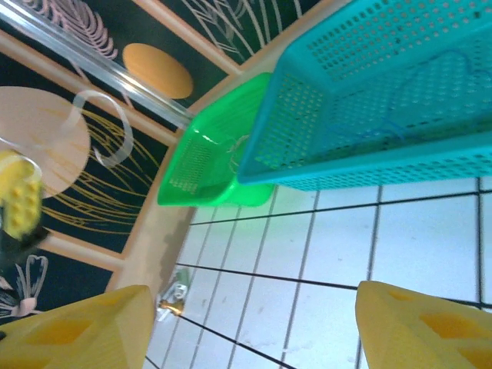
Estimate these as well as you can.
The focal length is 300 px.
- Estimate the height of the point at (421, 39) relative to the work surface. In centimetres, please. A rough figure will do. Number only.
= 2
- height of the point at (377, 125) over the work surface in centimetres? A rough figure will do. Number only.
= 0
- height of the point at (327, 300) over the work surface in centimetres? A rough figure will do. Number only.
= 0
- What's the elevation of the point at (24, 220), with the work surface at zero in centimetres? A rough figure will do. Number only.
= 31
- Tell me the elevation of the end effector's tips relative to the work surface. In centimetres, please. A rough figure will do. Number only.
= 24
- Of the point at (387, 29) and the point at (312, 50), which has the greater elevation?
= point at (312, 50)
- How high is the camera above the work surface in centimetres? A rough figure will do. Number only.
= 30
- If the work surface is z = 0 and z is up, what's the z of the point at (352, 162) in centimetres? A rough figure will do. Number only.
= 11
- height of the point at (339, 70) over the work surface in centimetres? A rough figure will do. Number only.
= 3
